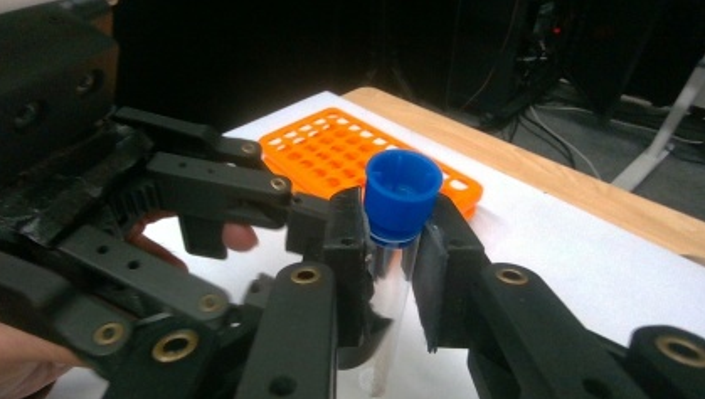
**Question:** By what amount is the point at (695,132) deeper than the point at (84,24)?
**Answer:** My estimate is 1.47 m.

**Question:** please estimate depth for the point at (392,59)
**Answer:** It's roughly 1.57 m from the lens.

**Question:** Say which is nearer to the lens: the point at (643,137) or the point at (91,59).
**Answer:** I'd say the point at (91,59).

